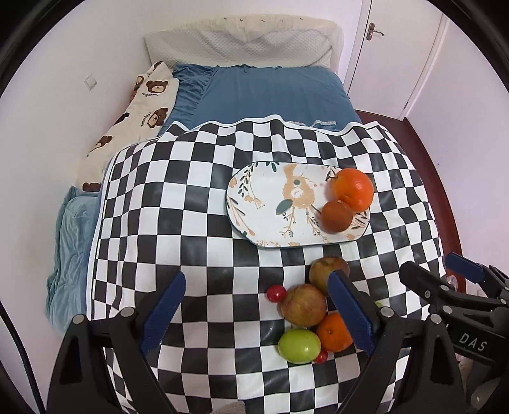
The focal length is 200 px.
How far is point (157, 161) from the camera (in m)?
0.303
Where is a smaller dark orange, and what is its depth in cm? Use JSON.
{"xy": [336, 217], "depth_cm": 29.9}
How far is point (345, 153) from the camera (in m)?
0.386
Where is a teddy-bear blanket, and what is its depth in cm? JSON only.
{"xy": [137, 105], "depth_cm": 91.5}
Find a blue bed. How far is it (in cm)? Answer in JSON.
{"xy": [264, 92], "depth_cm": 102.9}
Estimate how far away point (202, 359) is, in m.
0.207
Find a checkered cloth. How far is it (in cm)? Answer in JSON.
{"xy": [191, 207], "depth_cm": 29.8}
